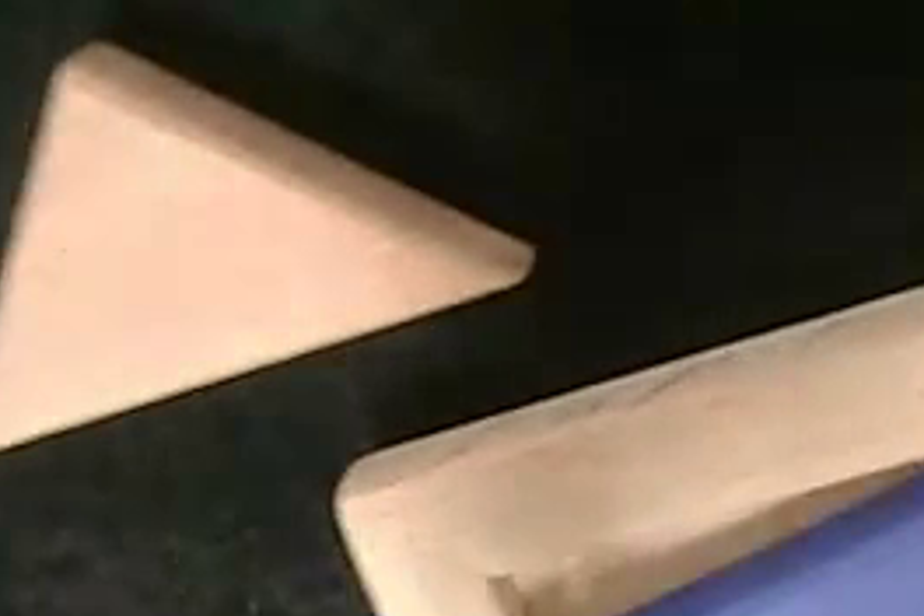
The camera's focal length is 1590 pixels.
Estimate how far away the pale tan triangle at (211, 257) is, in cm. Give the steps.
True span ≈ 2.1 cm
Edge pixels: (153, 68), (246, 369)
Apparent span = sqrt((246 - 153)^2 + (369 - 68)^2) = 315 px
Distance = focal length * true span / apparent span = 1590 * 2.1 / 315 = 10.6 cm
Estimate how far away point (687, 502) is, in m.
0.120
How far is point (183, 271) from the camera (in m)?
0.112
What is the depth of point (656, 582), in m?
0.128
